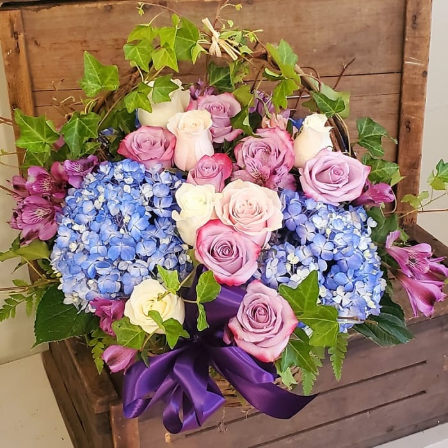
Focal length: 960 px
Question: How far back from the lens is the purple alstroemeria at 35,218?
A: 68 centimetres
B: 108 centimetres
Answer: B

Question: Say the depth of the white rose at 194,209.
A: 41 centimetres
B: 152 centimetres
C: 64 centimetres
D: 99 centimetres
Answer: D

Question: What is the distance between the camera and the blue hydrangea at 118,232?
A: 101 centimetres
B: 330 centimetres
C: 183 centimetres
D: 595 centimetres
Answer: A

Question: What's the distance to the green leaf at 60,319 from the camera position?
A: 63 centimetres
B: 179 centimetres
C: 106 centimetres
Answer: C

Question: What distance separates the point at 75,149 from the camera?
A: 105 centimetres
B: 254 centimetres
C: 164 centimetres
Answer: A

